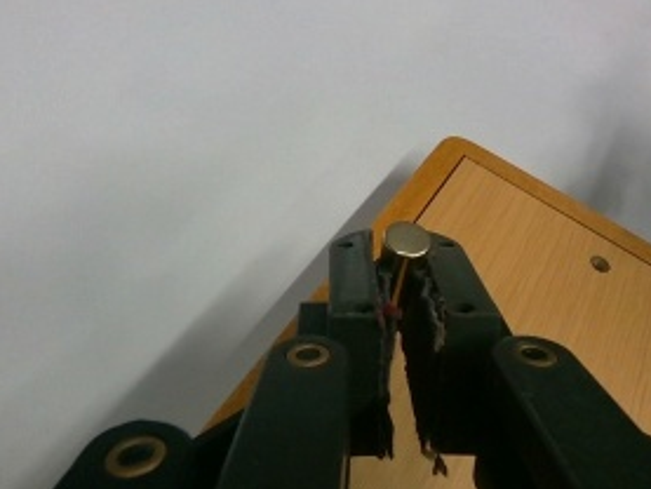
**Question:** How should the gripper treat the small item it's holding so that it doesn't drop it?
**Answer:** Keep a steady, gentle grip on it and move slowly.

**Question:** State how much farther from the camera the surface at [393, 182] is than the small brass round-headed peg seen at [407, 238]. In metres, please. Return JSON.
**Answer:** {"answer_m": 0.086}

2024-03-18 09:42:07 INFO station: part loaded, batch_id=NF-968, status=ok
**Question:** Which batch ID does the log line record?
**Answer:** The batch ID is NF-968.

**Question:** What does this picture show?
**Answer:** A dark robot gripper holds a small round-topped metal piece above a wooden board or box on a pale surface.

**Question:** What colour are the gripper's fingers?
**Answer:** They are black or very dark.

